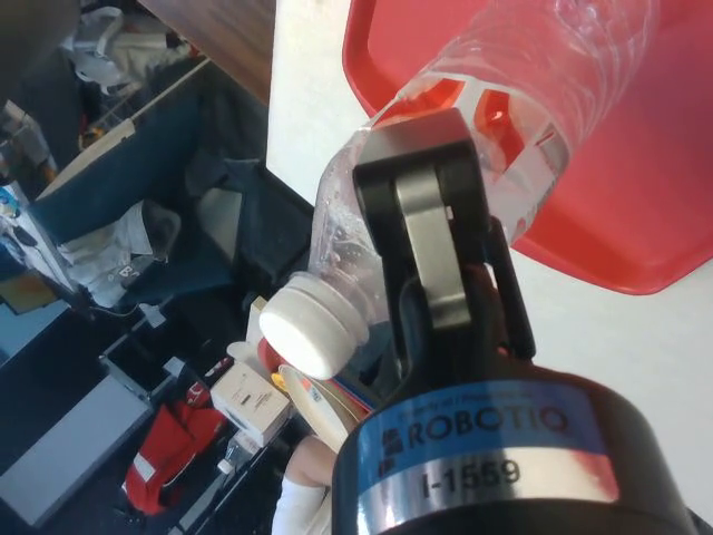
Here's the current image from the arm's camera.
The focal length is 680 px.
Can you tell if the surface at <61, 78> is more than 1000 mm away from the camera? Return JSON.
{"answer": true}
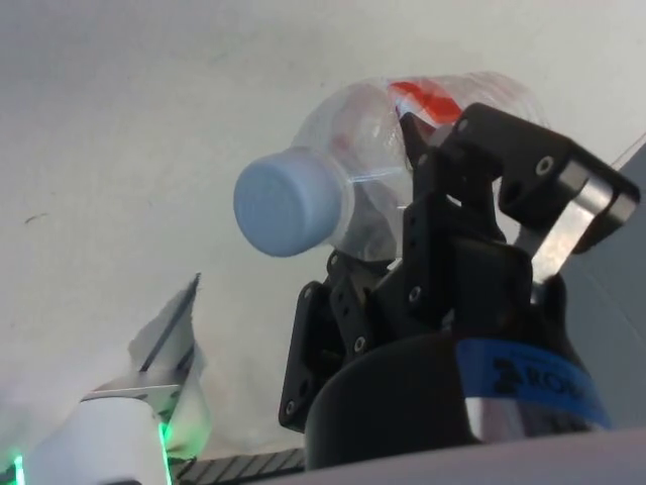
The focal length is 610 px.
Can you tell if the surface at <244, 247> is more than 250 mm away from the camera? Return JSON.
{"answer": true}
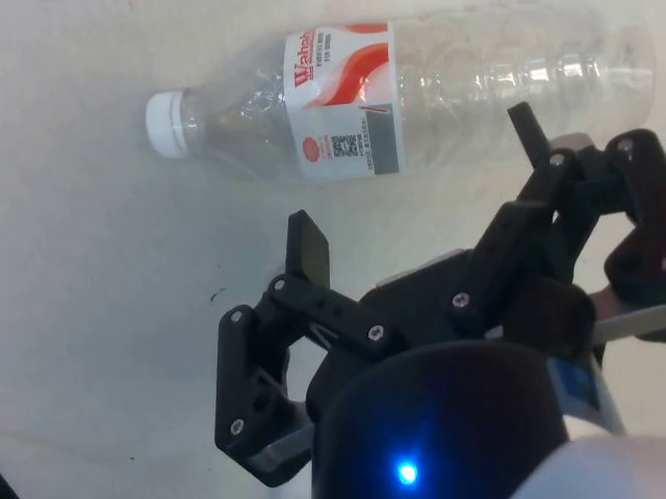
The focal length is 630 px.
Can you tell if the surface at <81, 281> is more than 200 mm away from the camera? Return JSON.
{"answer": true}
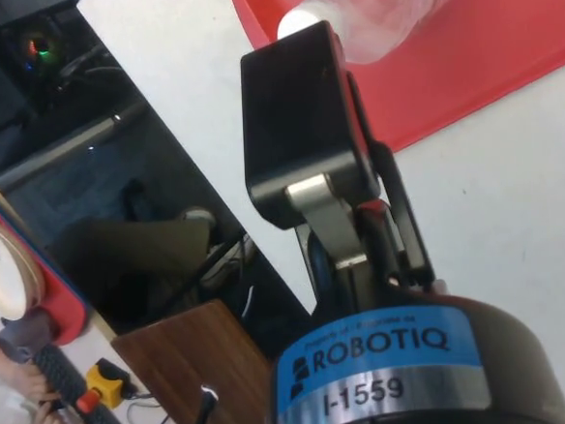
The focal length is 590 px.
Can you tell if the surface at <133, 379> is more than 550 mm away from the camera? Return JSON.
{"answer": true}
